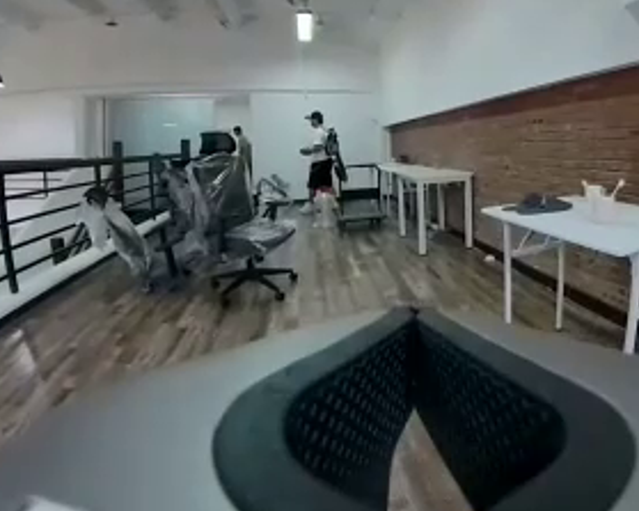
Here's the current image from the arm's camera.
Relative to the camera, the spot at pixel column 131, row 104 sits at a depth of 535 cm.
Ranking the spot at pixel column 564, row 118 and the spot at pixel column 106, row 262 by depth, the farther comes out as the spot at pixel column 106, row 262.
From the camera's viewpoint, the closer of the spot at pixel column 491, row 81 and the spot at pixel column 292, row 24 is the spot at pixel column 491, row 81.
